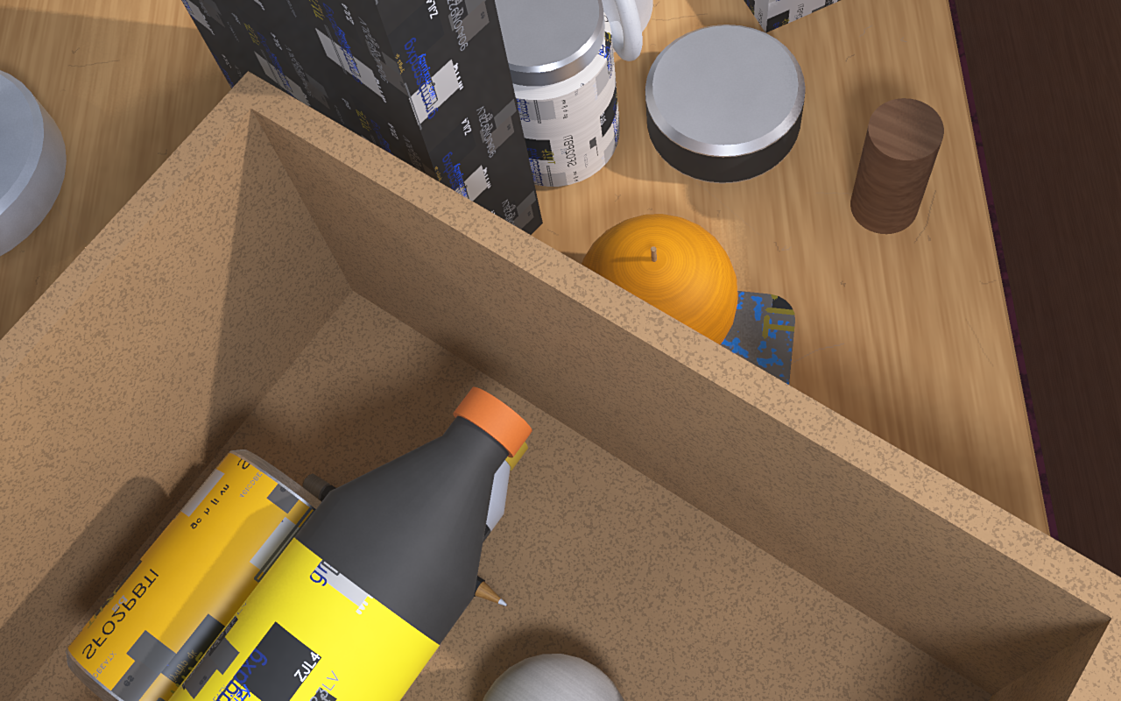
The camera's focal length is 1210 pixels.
1. What is the distance between the camera and the jar at <562, 85> (inches)? Number only.
23.2
2. What's the as-the-crow-flies distance from the jar at <562, 85> to the can at <190, 582> (inches)? Number only.
11.3
3. What's the distance to the can at <190, 582> from the camera position (inches)? Number only.
19.0
4. How far into the scene is the cylinder at <896, 165>, counting from the camera (inches)? Number only.
22.9
5. Hey, which is nearer the camera, the point at <741, 497> or the point at <38, 143>?
point at <741, 497>
6. Please estimate how far the point at <741, 497> lies from the cylinder at <896, 165>. Report lengths in inches. Number only.
7.2
7. Depth reading at the point at <410, 513> (inches)? Number only.
17.7
8. Any idea how far the point at <555, 124> is from the point at <372, 456> (inches)? Number only.
7.5
